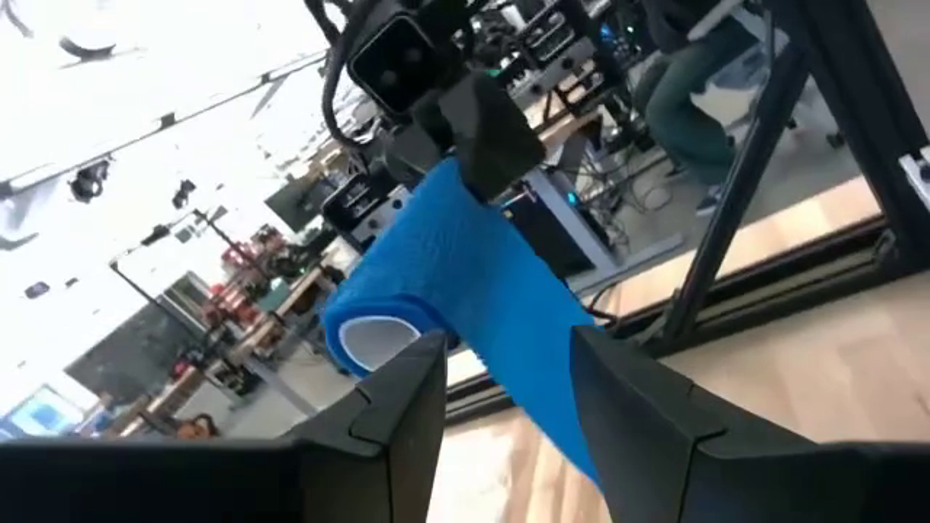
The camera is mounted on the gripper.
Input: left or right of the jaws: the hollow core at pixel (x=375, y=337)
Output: Left.
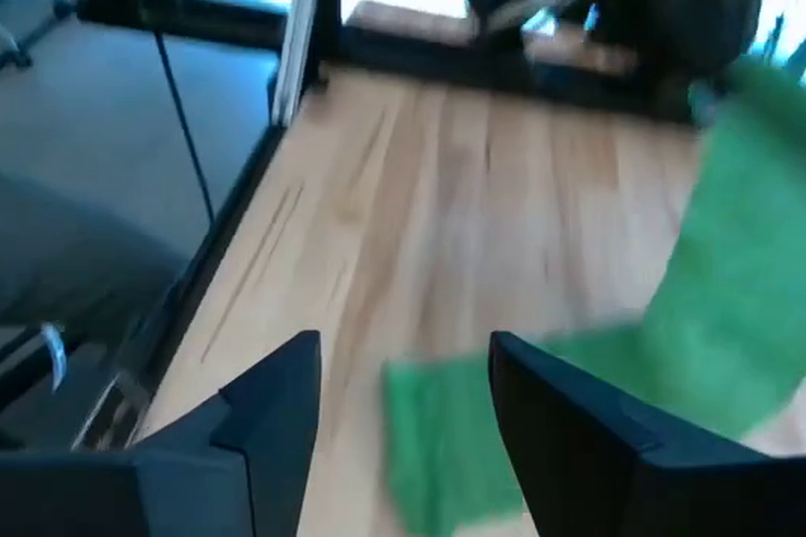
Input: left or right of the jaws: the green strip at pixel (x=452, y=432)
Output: Right.
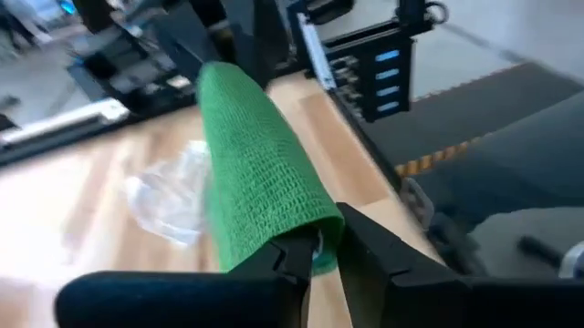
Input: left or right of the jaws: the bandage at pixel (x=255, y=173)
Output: Left.
